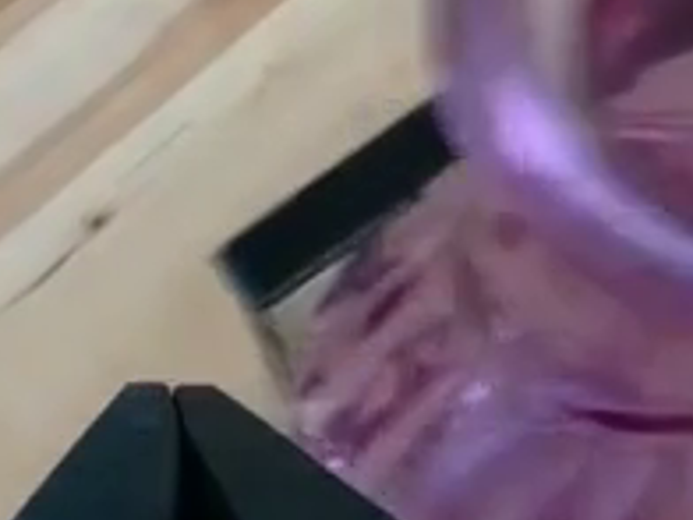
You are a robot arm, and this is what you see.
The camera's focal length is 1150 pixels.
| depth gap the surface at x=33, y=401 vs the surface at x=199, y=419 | 25.2 cm |
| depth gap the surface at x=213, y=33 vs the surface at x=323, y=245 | 21.0 cm |
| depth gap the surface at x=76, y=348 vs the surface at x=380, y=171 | 17.3 cm |
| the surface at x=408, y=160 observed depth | 18.1 cm |
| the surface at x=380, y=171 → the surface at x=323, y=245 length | 1.5 cm |
